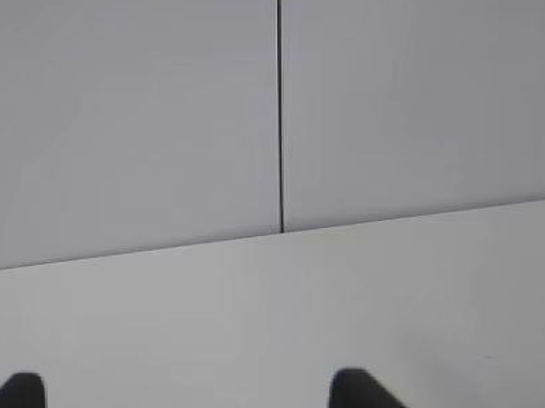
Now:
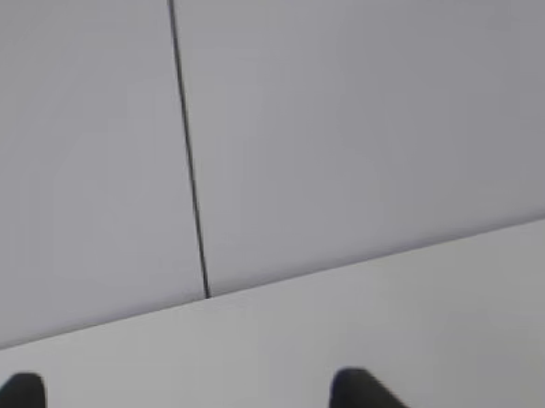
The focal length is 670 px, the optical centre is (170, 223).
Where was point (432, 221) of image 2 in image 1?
[480, 185]
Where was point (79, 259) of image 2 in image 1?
[180, 189]
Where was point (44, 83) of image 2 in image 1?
[172, 44]
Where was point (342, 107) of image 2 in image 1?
[412, 81]
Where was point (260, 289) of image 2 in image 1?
[325, 229]
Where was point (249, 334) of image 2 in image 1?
[313, 262]
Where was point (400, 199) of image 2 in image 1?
[454, 164]
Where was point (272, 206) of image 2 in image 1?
[343, 160]
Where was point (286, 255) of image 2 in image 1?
[350, 203]
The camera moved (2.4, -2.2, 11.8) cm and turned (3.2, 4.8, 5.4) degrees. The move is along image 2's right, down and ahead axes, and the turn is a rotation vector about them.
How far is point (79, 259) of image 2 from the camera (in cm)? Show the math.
Match in image 1: (180, 189)
Lens distortion: small
Corrected for the turn = (180, 189) rotated by (-3.2, -4.8, -5.4) degrees = (122, 228)
Disparity in x = 122 − 79 = 43 px
Pixels from centre = 122 − 170 = -48 px
Depth = (focal length × move right − pixels from centre × move ahead) ÷ disparity = (670 × 2.4 − (-48) × 11.8) ÷ 43 = (1608 − (-566.4)) ÷ 43 = 2174.4 ÷ 43 = 50.6 cm
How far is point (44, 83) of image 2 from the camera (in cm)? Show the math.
Match in image 1: (172, 44)
Lens distortion: small
Corrected for the turn = (172, 44) rotated by (-3.2, -4.8, -5.4) degrees = (101, 86)
Disparity in x = 101 − 44 = 57 px
Pixels from centre = 101 − 170 = -69 px
Depth = (focal length × move right − pixels from centre × move ahead) ÷ disparity = (670 × 2.4 − (-69) × 11.8) ÷ 57 = (1608 − (-814.2)) ÷ 57 = 2422.2 ÷ 57 = 42.5 cm
